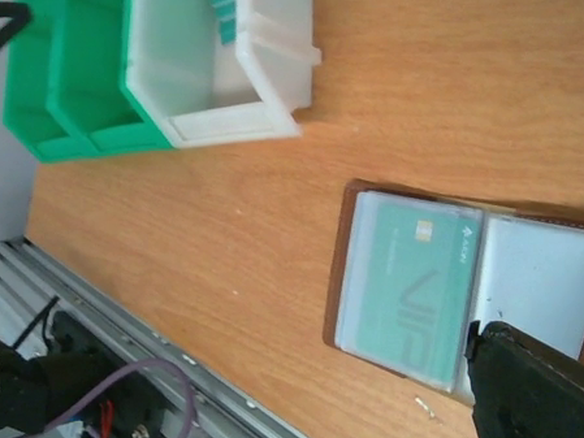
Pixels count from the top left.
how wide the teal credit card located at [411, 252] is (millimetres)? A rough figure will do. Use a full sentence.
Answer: A gripper closing on the teal credit card located at [411, 252] needs an opening of about 69 mm.
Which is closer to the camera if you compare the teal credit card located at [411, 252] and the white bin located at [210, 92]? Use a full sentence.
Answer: In this photo, of the teal credit card located at [411, 252] and the white bin located at [210, 92], the one closer to the camera is the teal credit card.
